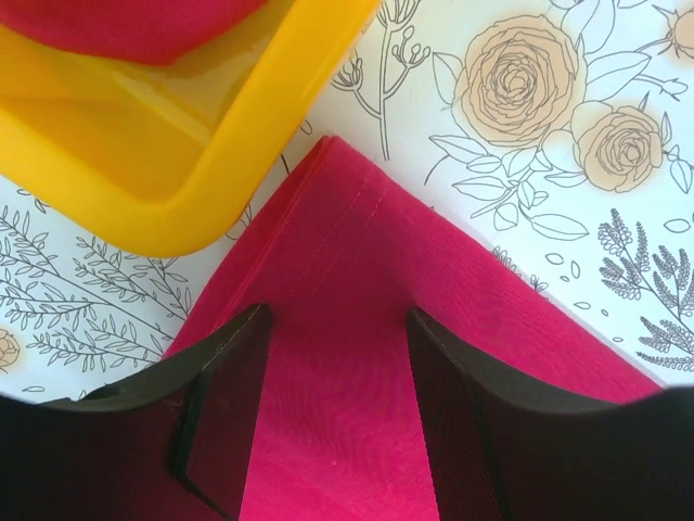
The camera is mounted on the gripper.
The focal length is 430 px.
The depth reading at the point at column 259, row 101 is 7.7 centimeters.
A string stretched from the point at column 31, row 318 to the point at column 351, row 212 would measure 12.5 centimeters.
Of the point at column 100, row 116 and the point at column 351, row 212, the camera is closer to the point at column 100, row 116.
